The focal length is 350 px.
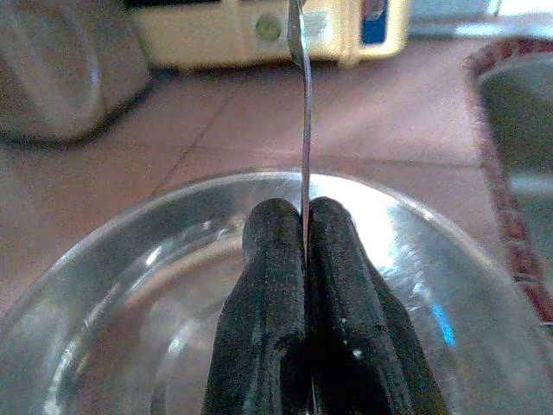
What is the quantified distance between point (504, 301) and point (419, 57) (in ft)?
0.786

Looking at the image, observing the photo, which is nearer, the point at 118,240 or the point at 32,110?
the point at 118,240

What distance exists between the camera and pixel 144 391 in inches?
5.06

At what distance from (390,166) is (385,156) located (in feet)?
0.033

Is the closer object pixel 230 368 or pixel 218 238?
pixel 230 368

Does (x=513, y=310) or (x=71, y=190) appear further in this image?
(x=71, y=190)

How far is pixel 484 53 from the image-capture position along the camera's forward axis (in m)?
0.302

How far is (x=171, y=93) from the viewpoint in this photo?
1.002 ft

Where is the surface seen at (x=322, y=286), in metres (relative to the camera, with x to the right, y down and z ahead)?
(0.008, 0.015, 0.067)

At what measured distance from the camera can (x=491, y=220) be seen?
0.552 ft

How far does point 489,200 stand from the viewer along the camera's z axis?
0.587 feet

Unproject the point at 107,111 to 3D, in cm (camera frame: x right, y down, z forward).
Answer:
(-12.8, -7.2, 26.0)

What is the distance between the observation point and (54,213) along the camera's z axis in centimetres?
21.0

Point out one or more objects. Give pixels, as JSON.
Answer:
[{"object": "thin metal fork handle", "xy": [306, 130]}]

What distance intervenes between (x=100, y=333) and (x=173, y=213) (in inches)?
2.24

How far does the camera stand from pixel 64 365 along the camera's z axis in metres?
0.132

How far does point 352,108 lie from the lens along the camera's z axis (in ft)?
0.838

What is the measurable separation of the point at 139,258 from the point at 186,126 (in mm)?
136
